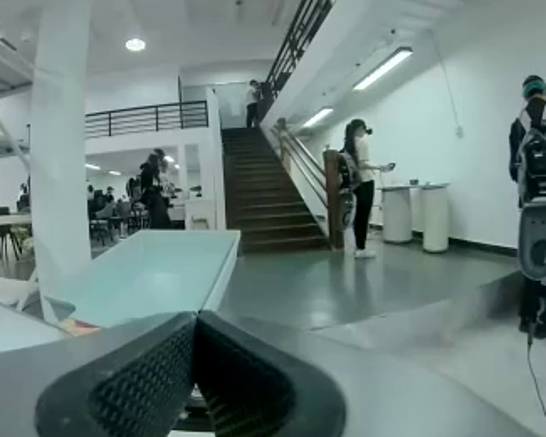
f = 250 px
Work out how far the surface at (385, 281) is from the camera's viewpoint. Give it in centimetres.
It's roughly 228.5cm from the lens.

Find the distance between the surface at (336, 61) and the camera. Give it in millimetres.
Around 3027mm.

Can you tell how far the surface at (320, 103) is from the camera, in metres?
The camera is 4.846m from the surface at (320, 103).

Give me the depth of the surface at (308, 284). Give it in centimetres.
Somewhere near 232.5cm.

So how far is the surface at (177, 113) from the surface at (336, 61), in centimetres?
Best guess: 481.1cm.

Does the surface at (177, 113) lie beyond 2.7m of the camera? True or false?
True

